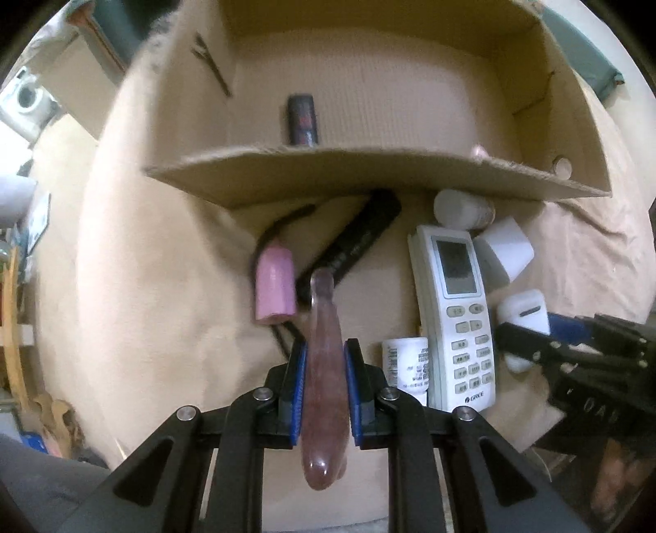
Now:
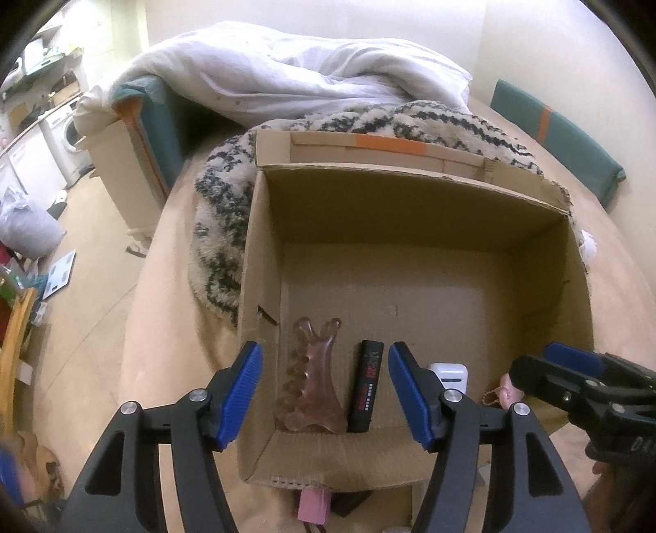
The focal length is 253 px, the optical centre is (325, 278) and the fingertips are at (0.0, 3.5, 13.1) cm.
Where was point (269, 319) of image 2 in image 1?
[217, 76]
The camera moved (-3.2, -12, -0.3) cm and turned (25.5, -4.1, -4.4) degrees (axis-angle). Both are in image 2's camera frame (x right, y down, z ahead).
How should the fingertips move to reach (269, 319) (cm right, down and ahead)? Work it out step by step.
Same point in image 1: (217, 76)
Lens distortion: too large to triangulate
Estimated depth ~ 17.5 cm
Right of the camera = (x - centre x) * depth / focal length = (269 - 325) * 17.5 / 253 = -3.9 cm
Down from the camera = (y - centre y) * depth / focal length = (319 - 278) * 17.5 / 253 = 2.8 cm
Offset = (right, down, depth) - fingertips = (-3.9, 2.8, 17.5) - (0.0, 3.5, 13.1) = (-3.9, -0.7, 4.4) cm
Would the fingertips close on that exact spot? no
